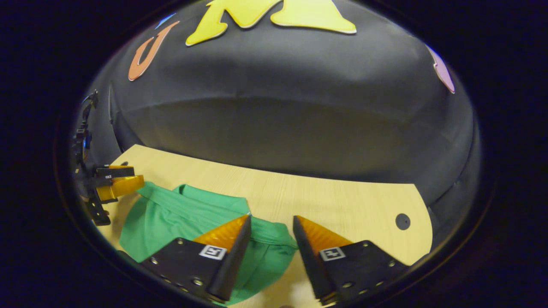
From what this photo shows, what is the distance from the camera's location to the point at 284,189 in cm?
25.9

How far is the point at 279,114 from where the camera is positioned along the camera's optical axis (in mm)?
224

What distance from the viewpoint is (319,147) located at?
25.4 cm

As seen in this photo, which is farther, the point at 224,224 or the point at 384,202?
the point at 384,202

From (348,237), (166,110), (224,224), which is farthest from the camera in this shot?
(166,110)

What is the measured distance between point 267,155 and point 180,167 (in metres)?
0.232

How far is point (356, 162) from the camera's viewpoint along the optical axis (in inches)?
10.20

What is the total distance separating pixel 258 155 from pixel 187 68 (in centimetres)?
28.1

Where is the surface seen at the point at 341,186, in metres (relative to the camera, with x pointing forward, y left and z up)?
(0.268, -0.145, -0.070)

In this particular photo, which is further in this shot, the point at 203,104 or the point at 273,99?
the point at 203,104

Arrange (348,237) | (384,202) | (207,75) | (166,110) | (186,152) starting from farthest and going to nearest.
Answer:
(186,152), (166,110), (384,202), (207,75), (348,237)

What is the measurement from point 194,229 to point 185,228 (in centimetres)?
1.7

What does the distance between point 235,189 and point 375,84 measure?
33.7 centimetres

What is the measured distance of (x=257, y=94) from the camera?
0.206 metres

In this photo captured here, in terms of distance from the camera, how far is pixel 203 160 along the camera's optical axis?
326 millimetres

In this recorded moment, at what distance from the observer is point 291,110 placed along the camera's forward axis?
0.215m

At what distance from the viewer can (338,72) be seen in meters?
0.154

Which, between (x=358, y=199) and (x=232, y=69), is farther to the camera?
(x=358, y=199)

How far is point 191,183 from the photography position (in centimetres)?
25.3

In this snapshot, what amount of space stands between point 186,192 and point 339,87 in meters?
0.350

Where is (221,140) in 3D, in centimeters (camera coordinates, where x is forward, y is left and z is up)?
(28.4, 11.6, 4.3)

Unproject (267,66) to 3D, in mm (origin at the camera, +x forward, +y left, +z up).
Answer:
(172, 11, 165)

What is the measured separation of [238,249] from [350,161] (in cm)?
27.1
